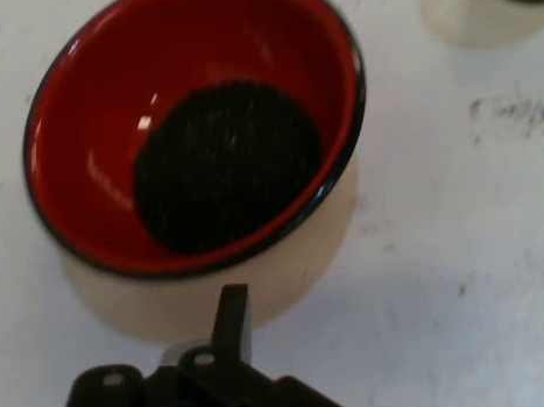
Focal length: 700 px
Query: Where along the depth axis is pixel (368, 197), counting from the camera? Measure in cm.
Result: The camera depth at pixel (368, 197) is 33.2cm.
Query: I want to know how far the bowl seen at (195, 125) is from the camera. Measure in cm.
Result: The distance between the lens and the bowl seen at (195, 125) is 36.1cm.
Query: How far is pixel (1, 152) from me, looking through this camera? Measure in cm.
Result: The distance between the lens and pixel (1, 152) is 40.5cm.
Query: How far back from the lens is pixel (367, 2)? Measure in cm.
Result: The camera is separated from pixel (367, 2) by 37.9cm.
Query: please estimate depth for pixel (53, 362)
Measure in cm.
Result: The camera depth at pixel (53, 362) is 34.1cm.
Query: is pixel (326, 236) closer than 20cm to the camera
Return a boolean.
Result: false
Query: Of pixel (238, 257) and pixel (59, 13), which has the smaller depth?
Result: Between pixel (238, 257) and pixel (59, 13), the one that comes first in depth is pixel (238, 257).
